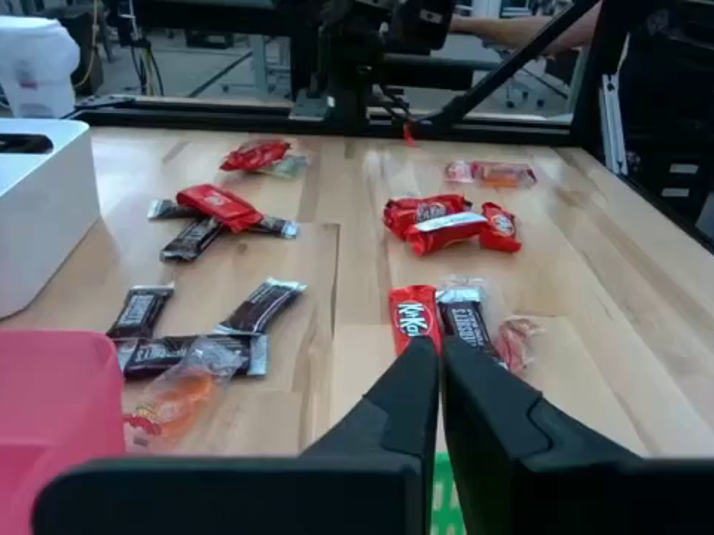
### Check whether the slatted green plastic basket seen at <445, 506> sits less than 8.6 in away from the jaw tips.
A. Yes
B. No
A.

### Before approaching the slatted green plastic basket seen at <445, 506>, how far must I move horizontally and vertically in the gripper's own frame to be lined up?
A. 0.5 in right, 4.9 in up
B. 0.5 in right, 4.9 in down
B.

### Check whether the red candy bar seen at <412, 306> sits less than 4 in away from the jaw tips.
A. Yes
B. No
B.

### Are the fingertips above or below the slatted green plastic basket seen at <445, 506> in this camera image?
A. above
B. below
A.

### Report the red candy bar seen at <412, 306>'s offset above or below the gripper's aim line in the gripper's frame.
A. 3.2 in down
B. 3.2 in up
A.

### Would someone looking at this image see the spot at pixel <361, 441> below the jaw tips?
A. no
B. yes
B.

